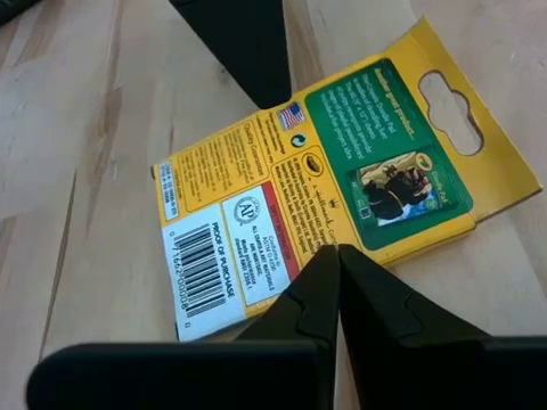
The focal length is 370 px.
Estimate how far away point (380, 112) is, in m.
0.122
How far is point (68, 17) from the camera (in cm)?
24.7
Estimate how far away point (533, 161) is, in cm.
11.1
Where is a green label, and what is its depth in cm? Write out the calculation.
Location: (362, 142)
Edge pixels: (337, 177), (432, 131)
Size in the image = √((432 − 337)² + (177 − 131)²) = 106 px
Physical size ≈ 3.2 cm
Distance from the camera = focal length × physical size ÷ size in the image = 370 × 3.2 ÷ 106 = 11.2 cm
